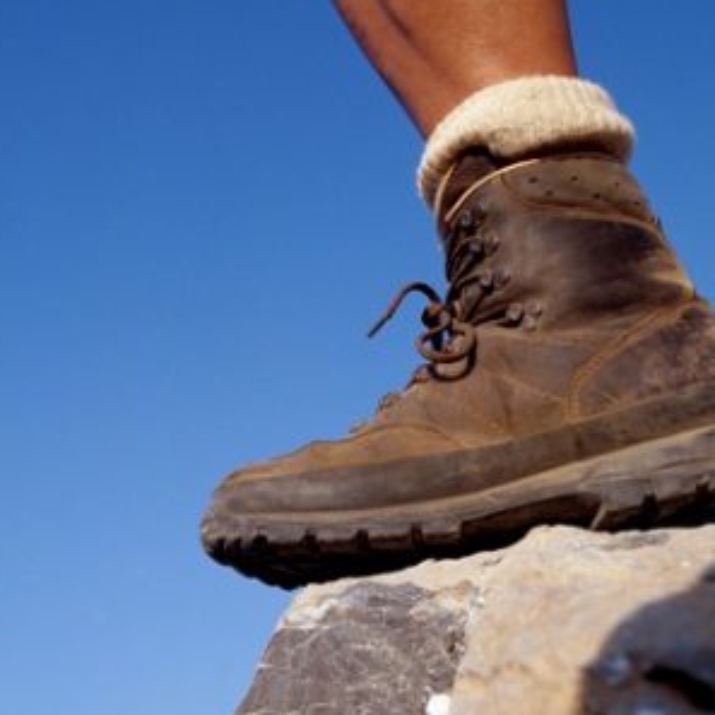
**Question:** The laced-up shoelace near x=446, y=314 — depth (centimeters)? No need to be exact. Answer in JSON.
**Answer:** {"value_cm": 98}

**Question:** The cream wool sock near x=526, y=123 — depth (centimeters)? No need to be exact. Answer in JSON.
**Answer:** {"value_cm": 91}

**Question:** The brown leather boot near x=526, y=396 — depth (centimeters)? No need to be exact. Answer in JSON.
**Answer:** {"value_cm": 92}

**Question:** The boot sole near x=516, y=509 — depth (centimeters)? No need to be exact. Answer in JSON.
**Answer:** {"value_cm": 90}

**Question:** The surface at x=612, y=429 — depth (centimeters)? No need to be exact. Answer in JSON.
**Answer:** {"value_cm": 91}

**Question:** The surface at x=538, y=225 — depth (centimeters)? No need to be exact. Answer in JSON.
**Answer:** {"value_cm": 92}

